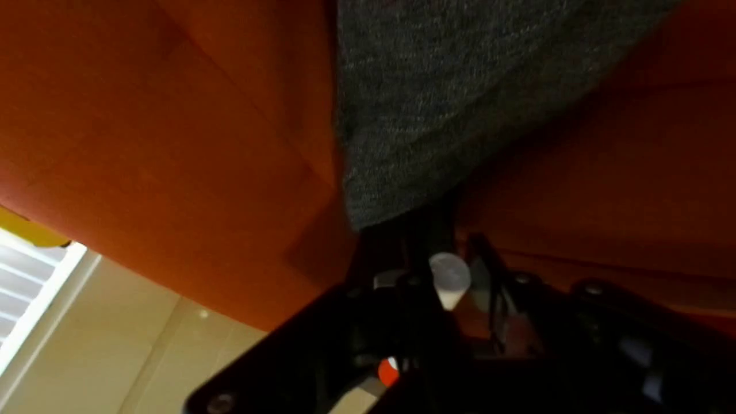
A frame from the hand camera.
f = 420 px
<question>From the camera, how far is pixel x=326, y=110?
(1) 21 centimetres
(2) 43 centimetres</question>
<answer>2</answer>
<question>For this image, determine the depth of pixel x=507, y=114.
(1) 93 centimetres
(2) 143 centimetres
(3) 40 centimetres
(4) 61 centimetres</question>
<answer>3</answer>
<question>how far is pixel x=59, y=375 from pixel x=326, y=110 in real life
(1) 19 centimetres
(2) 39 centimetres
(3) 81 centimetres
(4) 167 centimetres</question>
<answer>2</answer>
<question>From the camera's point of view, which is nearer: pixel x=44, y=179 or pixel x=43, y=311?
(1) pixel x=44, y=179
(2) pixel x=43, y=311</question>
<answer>1</answer>
